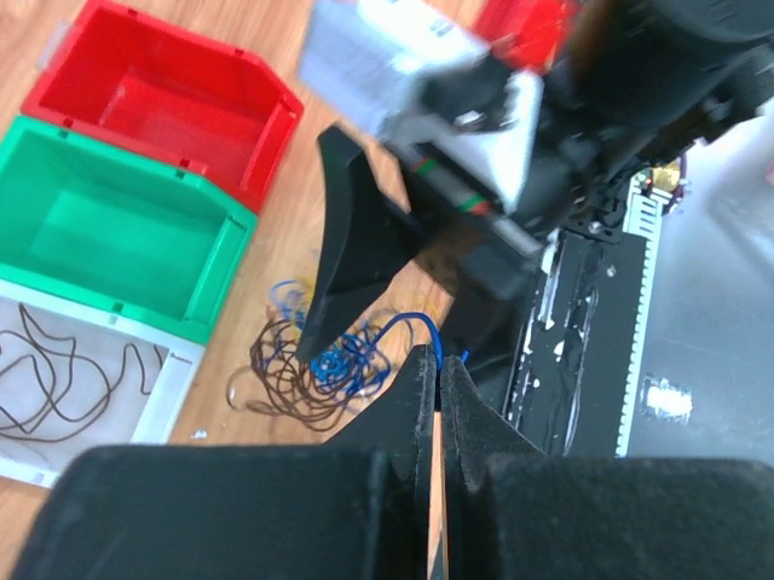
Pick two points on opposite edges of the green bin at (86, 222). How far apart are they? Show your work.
Physical size ≈ 12.0 cm
Opposite edges: (75, 300), (124, 151)
Size in the image = √((124 - 75)² + (300 - 151)²) = 157 px
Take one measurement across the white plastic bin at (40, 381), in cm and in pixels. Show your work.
Physical size ≈ 12.1 cm
Opposite edges: (13, 477), (64, 299)
Size in the image = √((64 - 13)² + (477 - 299)²) = 185 px
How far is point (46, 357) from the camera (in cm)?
42.2
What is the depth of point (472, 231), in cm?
18.1
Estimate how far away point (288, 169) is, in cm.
50.9
